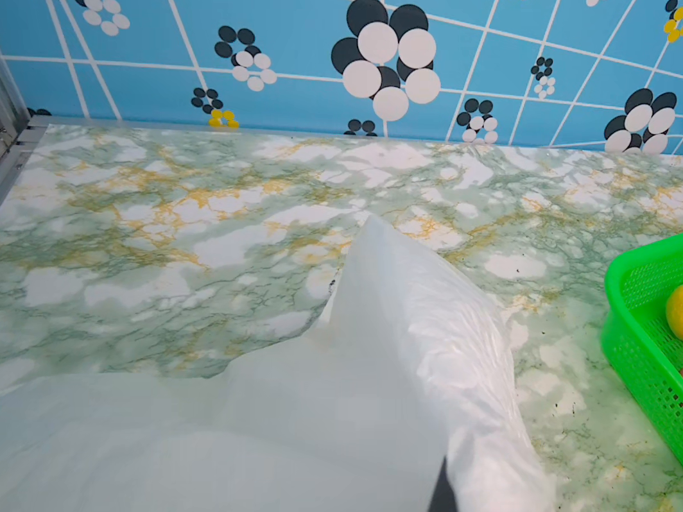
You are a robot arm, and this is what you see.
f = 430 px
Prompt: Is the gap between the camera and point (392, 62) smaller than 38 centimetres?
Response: no

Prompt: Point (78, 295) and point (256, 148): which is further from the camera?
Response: point (256, 148)

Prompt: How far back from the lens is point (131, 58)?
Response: around 61.7 centimetres

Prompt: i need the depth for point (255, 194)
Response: around 57.6 centimetres

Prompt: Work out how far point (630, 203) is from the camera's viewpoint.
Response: around 60.3 centimetres

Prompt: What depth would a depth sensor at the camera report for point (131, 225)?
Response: around 53.8 centimetres

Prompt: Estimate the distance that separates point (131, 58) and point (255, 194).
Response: around 22.5 centimetres

